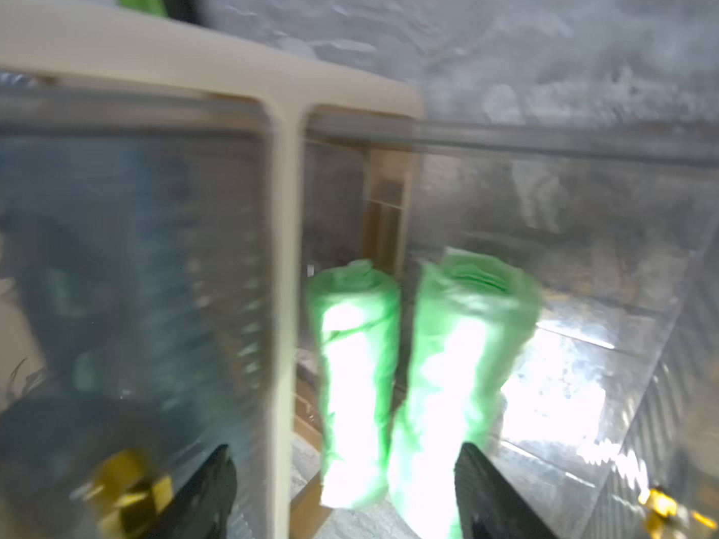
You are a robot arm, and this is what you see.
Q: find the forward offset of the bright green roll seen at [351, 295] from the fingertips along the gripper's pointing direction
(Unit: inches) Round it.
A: The bright green roll seen at [351, 295]: 2in.
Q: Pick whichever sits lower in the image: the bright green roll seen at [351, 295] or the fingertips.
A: In the image, the fingertips appear lower than the bright green roll seen at [351, 295].
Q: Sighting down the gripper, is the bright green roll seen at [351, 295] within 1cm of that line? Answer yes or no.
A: no
